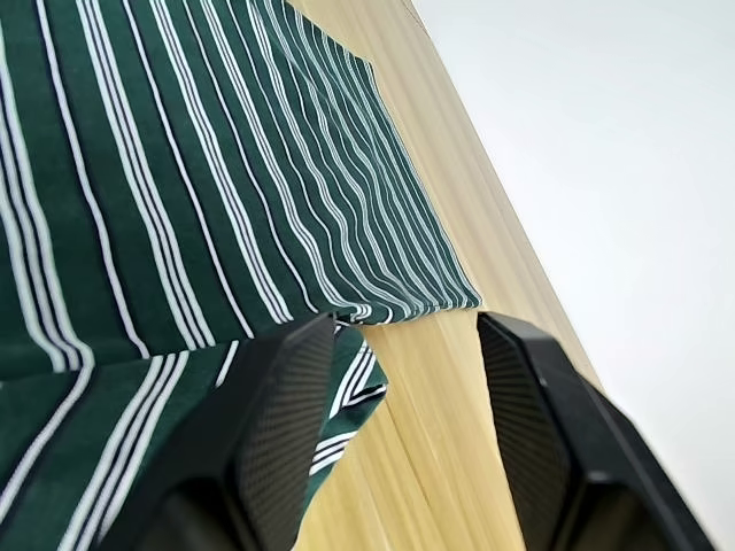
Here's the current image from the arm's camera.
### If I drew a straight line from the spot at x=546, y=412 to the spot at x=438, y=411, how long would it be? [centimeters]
~20.4 centimeters

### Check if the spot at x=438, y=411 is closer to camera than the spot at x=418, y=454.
no

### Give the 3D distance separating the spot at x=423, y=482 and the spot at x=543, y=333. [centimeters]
~16.9 centimeters

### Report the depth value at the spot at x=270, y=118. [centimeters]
~24.5 centimeters

